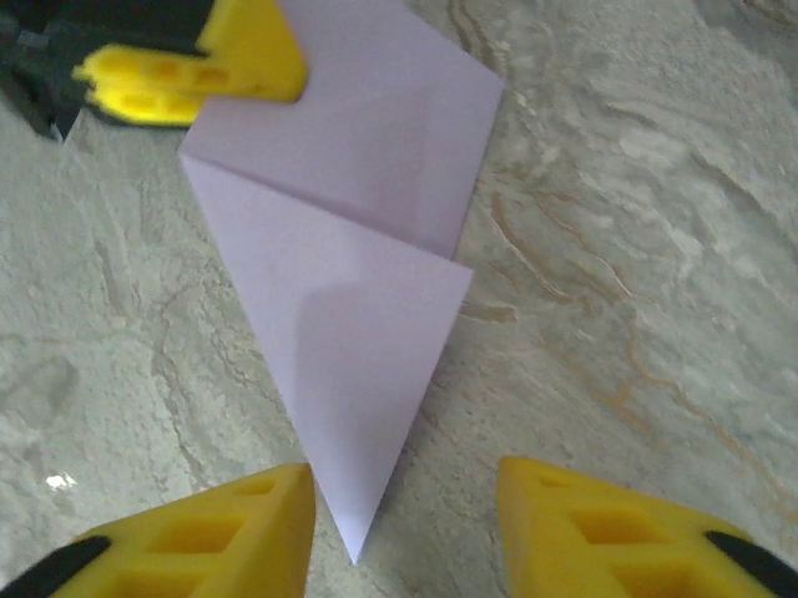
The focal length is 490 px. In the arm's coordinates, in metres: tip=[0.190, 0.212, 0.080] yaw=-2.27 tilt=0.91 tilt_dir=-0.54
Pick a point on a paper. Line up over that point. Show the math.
Paper: at (333, 196)
Spot straight below the gripper: (449, 503)
Offset right in the image ≈ -0.029 m
Offset up in the image ≈ 0.097 m
Image right, in the arm's axes = (cos(yaw), sin(yaw)) = (cos(-2.27), sin(-2.27)) = (-0.644, -0.765)
Image up, in the arm's axes = (-sin(yaw), cos(yaw)) = (0.765, -0.644)
Move = offset right × image right + offset up × image up = -0.029 × (-0.644, -0.765) + 0.097 × (0.765, -0.644) = (0.093, -0.040) m
Target = tip + move = (0.190, 0.212) + (0.093, -0.040) = (0.283, 0.172) m
Length of the move = √(0.093² + (-0.040)²) = 0.101 m
Lined up before the move (within 0.02 m)? 0.101 ≥ 0.02, so no
